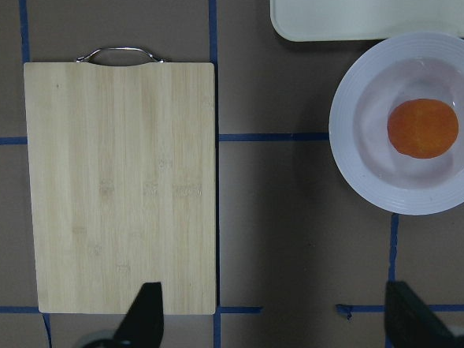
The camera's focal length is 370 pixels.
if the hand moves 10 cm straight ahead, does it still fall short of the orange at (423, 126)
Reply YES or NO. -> YES
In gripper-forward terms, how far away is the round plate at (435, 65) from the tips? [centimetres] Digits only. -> 30.5
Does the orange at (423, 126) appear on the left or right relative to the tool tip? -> right
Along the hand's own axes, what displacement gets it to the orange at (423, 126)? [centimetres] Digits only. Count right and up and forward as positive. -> (+18.6, +6.6, +25.4)
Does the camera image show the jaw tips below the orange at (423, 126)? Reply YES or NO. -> YES
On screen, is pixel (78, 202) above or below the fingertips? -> above
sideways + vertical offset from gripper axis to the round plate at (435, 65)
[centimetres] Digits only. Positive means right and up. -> (+22.1, +13.9)
